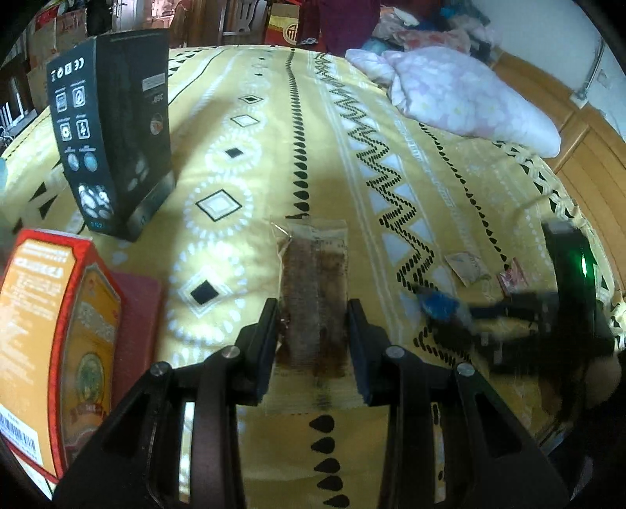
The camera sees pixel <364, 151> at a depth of 0.365 m.
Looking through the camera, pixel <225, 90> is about 0.403 m away.
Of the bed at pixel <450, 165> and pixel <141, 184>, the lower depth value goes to pixel <141, 184>.
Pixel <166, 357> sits 0.143 m from the camera.
